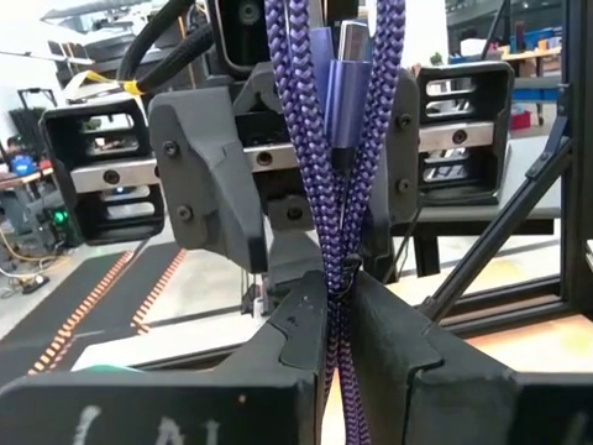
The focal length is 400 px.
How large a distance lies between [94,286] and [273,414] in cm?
353.9

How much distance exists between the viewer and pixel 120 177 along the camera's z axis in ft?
0.523

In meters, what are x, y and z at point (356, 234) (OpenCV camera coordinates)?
(0.014, 0.003, 0.095)

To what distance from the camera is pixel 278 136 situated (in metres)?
0.164

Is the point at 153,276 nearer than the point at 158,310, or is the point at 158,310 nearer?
the point at 158,310

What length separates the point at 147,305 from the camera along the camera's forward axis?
8.673 ft

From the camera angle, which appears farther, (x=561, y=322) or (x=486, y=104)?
(x=561, y=322)

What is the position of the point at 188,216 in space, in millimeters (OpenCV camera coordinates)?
(-40, -2, 149)

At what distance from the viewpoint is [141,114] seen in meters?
0.160

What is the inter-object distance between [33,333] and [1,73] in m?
3.472

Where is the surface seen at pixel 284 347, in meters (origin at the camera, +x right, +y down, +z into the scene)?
(-0.002, 0.020, 0.065)

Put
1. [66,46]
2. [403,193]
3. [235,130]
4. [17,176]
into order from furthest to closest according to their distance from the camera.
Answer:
[66,46], [17,176], [403,193], [235,130]

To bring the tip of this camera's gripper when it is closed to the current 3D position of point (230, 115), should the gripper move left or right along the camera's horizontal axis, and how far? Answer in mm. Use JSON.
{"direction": "left", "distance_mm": 33}

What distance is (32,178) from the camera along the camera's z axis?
13.136 feet

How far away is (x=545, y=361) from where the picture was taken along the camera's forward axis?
457 mm

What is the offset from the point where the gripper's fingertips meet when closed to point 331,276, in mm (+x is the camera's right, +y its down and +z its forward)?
(-2, -7, -14)

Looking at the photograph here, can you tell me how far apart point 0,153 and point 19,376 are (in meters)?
3.051

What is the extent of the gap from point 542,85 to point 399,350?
5.319 m

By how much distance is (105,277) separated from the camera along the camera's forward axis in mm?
3279

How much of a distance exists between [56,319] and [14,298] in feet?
2.773

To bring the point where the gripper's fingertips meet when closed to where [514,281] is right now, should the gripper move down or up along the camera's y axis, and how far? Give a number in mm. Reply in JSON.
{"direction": "down", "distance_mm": 69}

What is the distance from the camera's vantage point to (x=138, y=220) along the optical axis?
0.581 ft

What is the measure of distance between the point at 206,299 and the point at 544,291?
2.240 meters

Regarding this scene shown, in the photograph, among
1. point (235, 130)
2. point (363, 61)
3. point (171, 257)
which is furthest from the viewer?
point (171, 257)

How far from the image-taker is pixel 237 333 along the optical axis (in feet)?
2.041

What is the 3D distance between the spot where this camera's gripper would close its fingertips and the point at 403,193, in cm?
6.5

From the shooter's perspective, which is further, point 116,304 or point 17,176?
point 17,176
